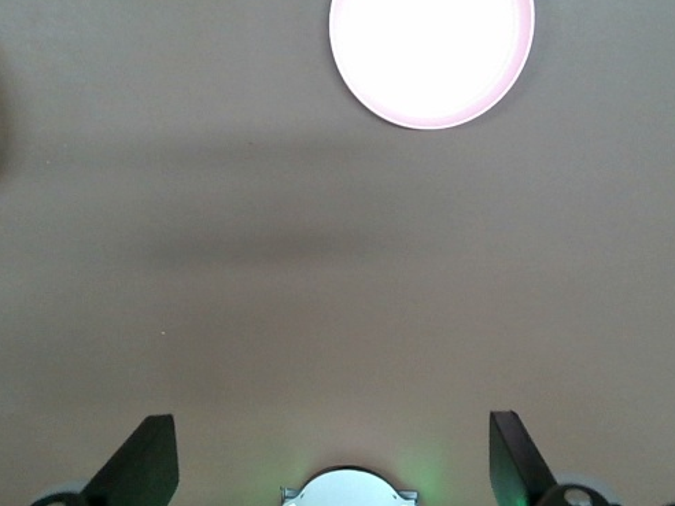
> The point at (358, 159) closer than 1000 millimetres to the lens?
Yes
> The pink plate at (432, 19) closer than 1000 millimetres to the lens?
Yes
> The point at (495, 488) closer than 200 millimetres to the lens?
Yes
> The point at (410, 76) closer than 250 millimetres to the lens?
No
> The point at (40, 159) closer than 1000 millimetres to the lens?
Yes
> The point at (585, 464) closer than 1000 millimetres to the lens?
Yes
